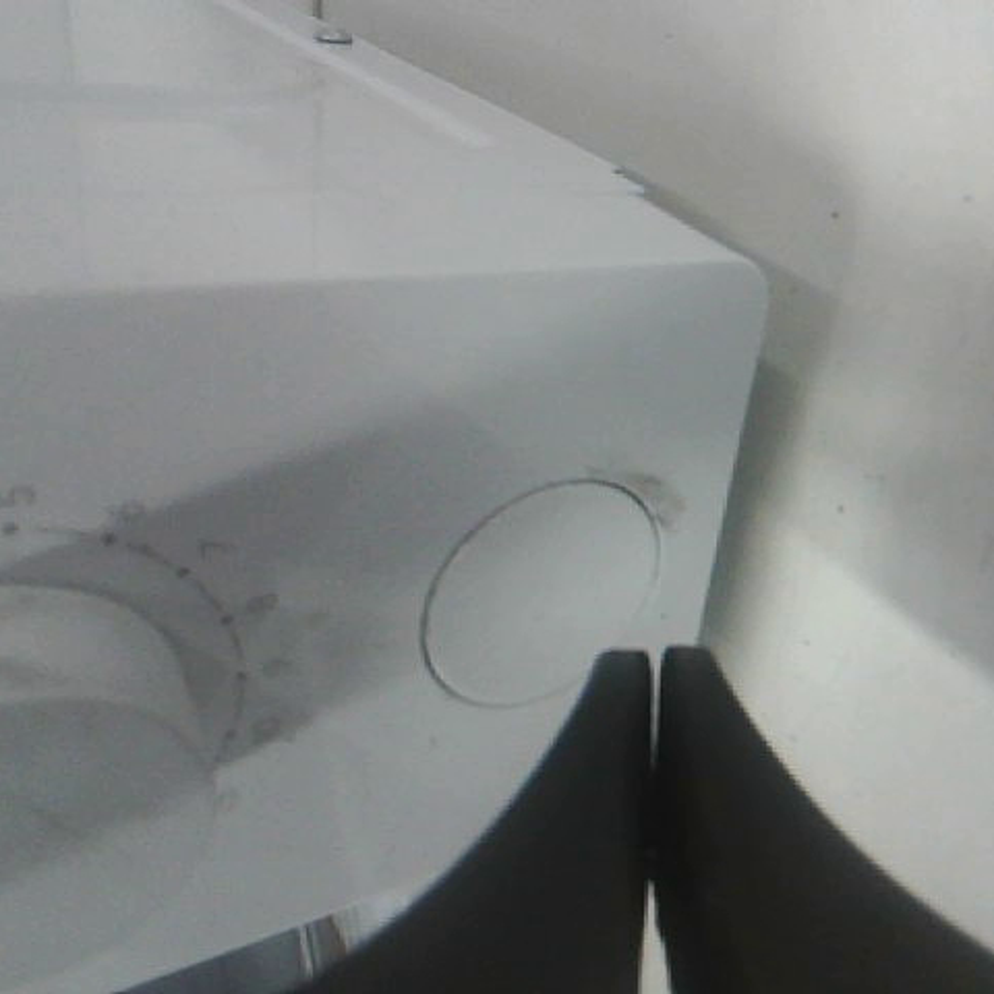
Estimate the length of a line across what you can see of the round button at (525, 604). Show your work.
Physical size ≈ 3.4 cm
Opposite edges: (444, 682), (637, 500)
Apparent size = √((637 - 444)² + (682 - 500)²) = 265 px
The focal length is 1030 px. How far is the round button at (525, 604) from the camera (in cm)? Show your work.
Distance from the camera = focal length · physical size / apparent size = 1030 · 3.4 / 265 = 13.2 cm
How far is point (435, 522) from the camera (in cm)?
12.0
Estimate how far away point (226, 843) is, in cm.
12.7
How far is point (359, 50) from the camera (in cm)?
24.2
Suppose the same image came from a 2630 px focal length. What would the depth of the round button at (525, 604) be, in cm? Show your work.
Distance from the camera = focal length · physical size / apparent size = 2630 · 3.4 / 265 = 33.7 cm
